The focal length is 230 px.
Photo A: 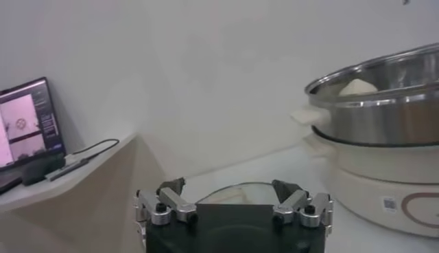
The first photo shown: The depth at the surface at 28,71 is 73 cm.
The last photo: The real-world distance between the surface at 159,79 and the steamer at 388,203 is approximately 63 cm.
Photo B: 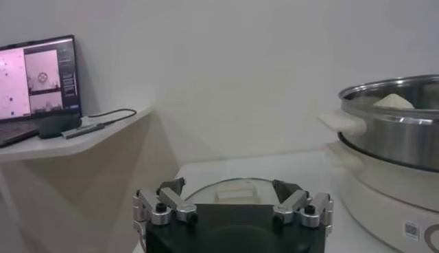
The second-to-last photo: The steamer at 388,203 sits 32 cm from the camera.
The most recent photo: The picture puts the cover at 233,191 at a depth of 45 cm.
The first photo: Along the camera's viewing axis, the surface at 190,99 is 71 cm out.
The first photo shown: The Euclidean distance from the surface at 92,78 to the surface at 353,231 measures 79 cm.
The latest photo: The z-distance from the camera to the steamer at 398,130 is 28 cm.
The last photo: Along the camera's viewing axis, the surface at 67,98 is 72 cm out.
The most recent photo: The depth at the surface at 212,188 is 57 cm.
